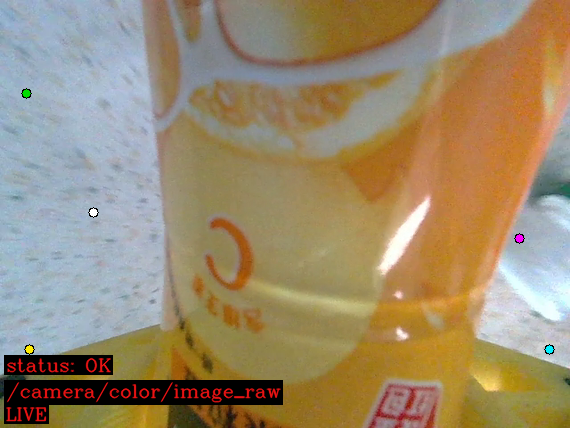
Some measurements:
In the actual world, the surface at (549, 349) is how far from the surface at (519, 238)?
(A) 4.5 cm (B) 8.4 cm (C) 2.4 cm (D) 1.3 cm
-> B
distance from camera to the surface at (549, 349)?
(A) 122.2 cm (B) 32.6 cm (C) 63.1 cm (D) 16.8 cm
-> D
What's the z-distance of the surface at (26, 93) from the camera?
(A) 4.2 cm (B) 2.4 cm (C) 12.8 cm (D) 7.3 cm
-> C
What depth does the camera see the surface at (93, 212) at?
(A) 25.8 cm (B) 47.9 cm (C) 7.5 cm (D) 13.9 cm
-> D
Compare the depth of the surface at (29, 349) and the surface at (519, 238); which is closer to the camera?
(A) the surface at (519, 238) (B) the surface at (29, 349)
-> A
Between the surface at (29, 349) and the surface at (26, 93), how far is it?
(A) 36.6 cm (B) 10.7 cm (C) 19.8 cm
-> B
